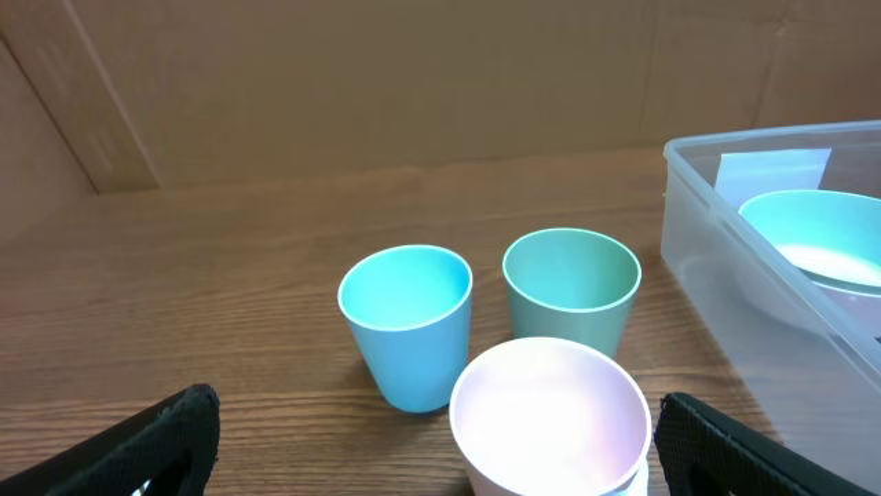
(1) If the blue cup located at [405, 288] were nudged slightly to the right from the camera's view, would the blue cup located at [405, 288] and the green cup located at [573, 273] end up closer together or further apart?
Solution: closer together
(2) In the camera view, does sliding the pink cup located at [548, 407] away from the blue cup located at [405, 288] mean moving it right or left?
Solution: right
